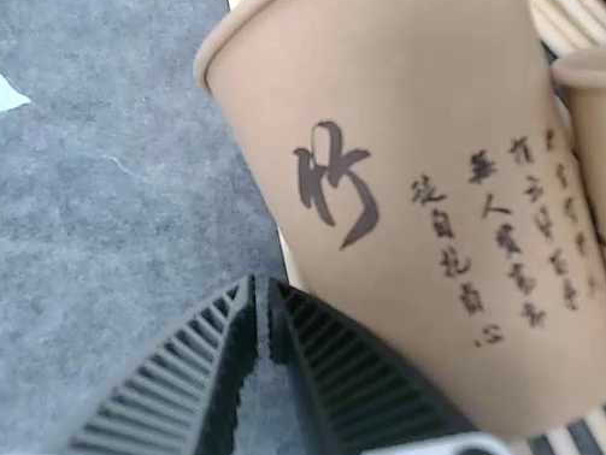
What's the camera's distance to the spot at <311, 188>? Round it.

About 10 cm

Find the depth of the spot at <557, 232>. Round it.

About 10 cm

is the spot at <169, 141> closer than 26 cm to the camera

Yes

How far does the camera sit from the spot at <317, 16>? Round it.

About 9 cm

